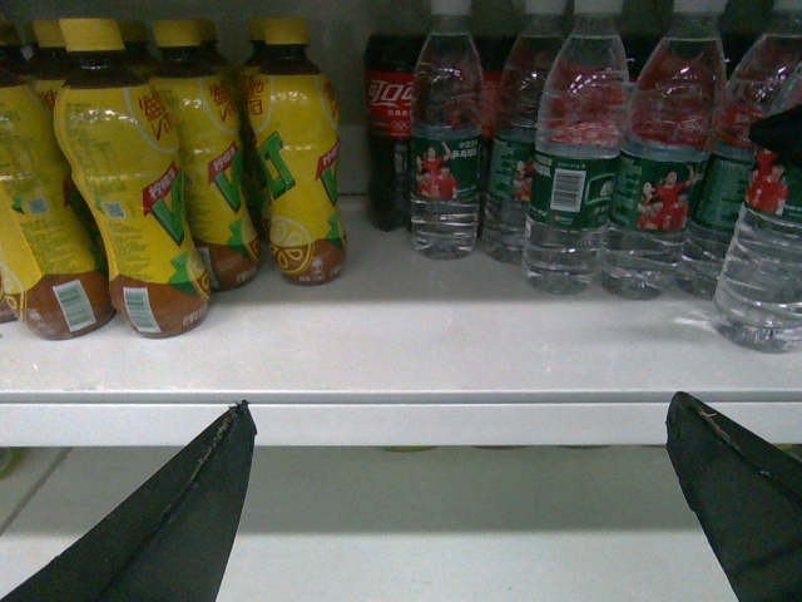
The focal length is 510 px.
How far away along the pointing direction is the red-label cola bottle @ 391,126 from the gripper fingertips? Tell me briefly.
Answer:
43.2 cm forward.
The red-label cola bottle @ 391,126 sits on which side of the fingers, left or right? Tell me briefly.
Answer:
Left, no doubt.
